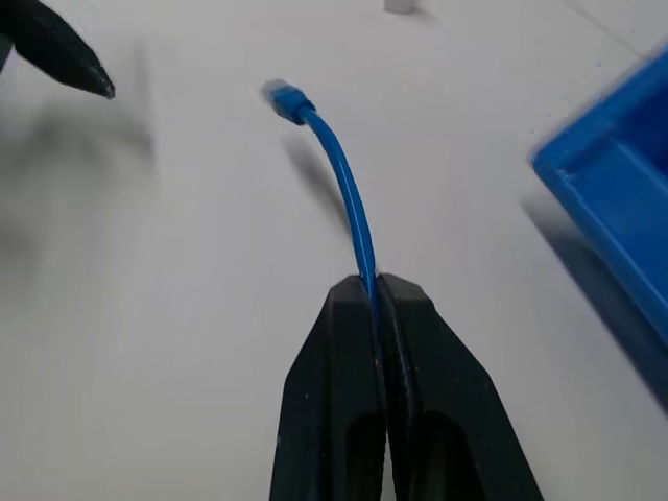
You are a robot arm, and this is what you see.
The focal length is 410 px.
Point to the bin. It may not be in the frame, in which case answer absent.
(615,210)
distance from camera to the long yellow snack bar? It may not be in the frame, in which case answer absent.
absent
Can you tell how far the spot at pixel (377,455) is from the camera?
63 millimetres or so.
